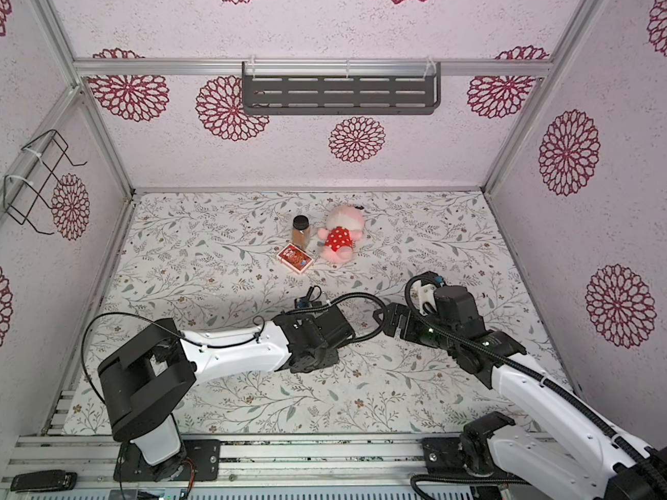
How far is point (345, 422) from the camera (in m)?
0.801
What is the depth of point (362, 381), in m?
0.855
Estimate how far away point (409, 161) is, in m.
1.217
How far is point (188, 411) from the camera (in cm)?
81.9
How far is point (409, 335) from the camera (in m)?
0.741
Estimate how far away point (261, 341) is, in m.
0.555
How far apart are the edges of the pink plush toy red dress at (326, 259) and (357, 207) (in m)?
0.180
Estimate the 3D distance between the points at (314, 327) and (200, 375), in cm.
24.6
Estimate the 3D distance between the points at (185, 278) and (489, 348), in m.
0.740
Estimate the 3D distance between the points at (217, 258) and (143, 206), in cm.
32.8
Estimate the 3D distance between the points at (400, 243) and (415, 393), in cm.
41.6
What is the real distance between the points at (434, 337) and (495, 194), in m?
0.748
